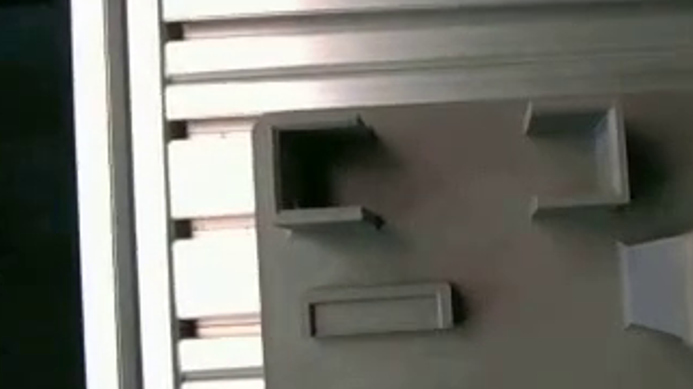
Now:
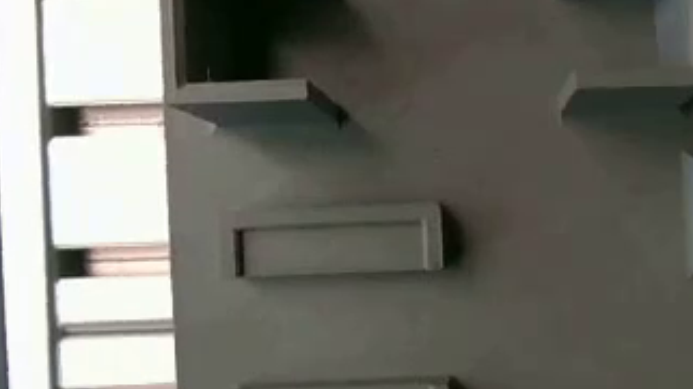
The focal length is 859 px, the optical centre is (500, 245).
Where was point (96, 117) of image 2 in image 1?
[204, 225]
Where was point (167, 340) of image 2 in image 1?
[258, 382]
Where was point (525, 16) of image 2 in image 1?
[505, 150]
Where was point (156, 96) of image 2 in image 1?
[248, 209]
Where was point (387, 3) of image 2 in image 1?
[409, 143]
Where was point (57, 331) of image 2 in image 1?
[179, 377]
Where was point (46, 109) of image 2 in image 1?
[171, 221]
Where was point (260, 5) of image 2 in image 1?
[322, 148]
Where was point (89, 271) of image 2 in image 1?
[201, 334]
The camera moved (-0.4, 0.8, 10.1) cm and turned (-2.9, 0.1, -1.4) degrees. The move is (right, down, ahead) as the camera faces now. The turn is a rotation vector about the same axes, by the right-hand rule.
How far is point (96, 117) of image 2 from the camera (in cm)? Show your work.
Match in image 1: (204, 225)
Lens distortion: small
With the camera's turn undone = (204, 225) rotated by (2.9, -0.1, 1.4) degrees = (203, 174)
Disparity in x = 203 - 96 = 107 px
Pixels from centre = 203 - 500 = -297 px
Depth = (focal length × move right - pixels from centre × move ahead) / disparity = (859 × (-0.4) - (-297) × 10.1) / 107 = (-343.6 - (-2999.7)) / 107 = 2656.1 / 107 = 24.8 cm
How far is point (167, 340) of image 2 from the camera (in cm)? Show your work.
Match in image 1: (258, 382)
Lens distortion: small
With the camera's turn undone = (258, 382) rotated by (2.9, -0.1, 1.4) degrees = (255, 332)
Disparity in x = 255 - 167 = 88 px
Pixels from centre = 255 - 500 = -245 px
Depth = (focal length × move right - pixels from centre × move ahead) / disparity = (859 × (-0.4) - (-245) × 10.1) / 88 = (-343.6 - (-2474.5)) / 88 = 2130.9 / 88 = 24.2 cm
